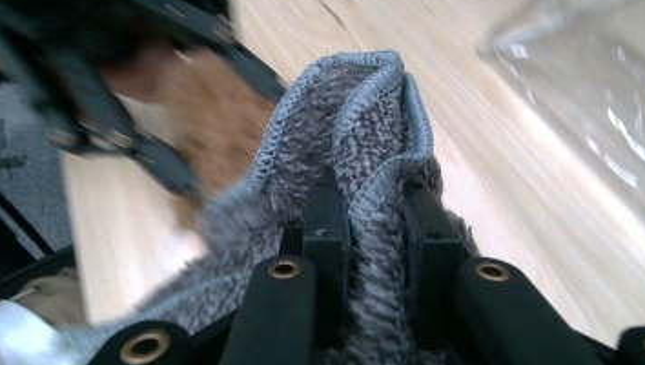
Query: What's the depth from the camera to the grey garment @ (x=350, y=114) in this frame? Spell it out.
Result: Eleven centimetres
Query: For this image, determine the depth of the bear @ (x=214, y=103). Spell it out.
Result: Seventeen centimetres
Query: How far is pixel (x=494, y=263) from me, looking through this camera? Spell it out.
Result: Seven centimetres
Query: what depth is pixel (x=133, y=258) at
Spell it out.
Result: Twenty-six centimetres
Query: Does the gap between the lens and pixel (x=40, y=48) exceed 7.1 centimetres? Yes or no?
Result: Yes
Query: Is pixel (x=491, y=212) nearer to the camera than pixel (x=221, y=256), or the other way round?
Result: Pixel (x=221, y=256)
